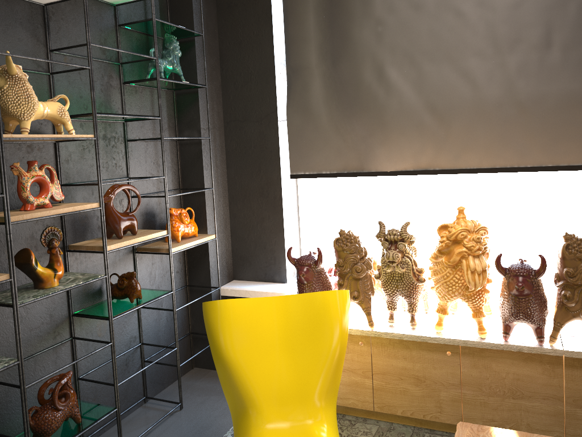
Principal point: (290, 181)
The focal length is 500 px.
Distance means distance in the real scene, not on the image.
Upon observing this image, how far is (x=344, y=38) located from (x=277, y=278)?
170cm

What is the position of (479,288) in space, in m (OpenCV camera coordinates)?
(0.90, 0.51, 2.39)

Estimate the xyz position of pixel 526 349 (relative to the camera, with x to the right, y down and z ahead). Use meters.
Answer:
(1.10, 0.78, 2.34)

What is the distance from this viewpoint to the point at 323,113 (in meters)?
3.32

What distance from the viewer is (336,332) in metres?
2.11

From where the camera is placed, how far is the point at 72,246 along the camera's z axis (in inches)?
101

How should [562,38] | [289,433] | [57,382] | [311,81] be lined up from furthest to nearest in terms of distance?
[311,81]
[562,38]
[57,382]
[289,433]

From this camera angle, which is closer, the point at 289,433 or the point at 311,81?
the point at 289,433

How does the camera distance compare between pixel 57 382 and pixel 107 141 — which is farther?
pixel 107 141

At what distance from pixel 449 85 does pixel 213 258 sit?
1912 mm

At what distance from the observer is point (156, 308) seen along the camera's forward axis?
3.00 metres

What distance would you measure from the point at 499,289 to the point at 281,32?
225cm

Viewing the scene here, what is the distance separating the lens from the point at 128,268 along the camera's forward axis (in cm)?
298

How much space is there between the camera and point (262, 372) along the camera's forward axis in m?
2.08

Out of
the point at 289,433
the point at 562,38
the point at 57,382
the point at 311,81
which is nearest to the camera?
the point at 289,433

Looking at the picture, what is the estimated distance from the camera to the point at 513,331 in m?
2.53

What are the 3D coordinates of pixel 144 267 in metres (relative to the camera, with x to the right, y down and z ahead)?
(-0.91, 0.53, 3.11)

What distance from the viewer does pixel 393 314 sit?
2.69 meters

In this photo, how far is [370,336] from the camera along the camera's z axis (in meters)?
2.69

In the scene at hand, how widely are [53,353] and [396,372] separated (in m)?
1.75

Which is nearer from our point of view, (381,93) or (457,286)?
(457,286)

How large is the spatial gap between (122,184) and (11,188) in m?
0.55

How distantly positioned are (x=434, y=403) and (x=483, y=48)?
6.49ft
